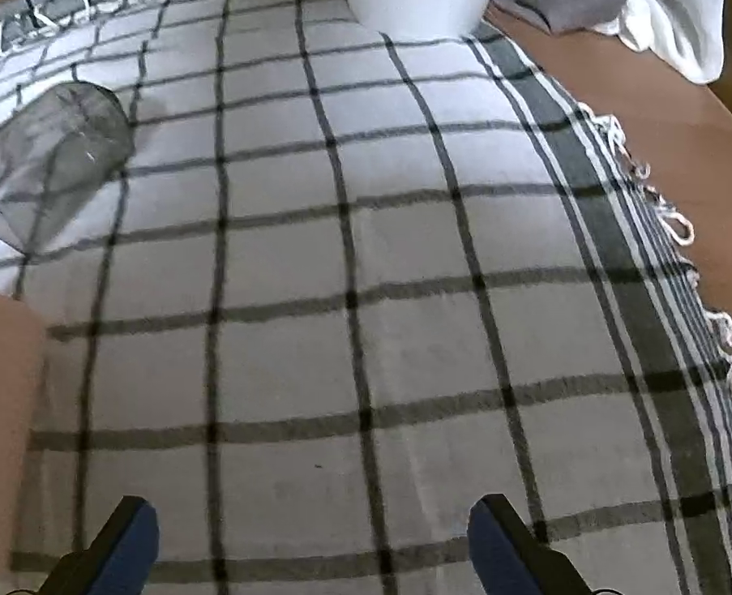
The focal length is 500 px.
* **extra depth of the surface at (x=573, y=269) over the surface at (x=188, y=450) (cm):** 4.6
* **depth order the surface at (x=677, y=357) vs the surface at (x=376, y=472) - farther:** surface at (x=677, y=357)
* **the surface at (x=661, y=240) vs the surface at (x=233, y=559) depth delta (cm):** 7.8
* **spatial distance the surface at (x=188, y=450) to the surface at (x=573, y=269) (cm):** 18.3
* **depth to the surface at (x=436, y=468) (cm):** 17.0
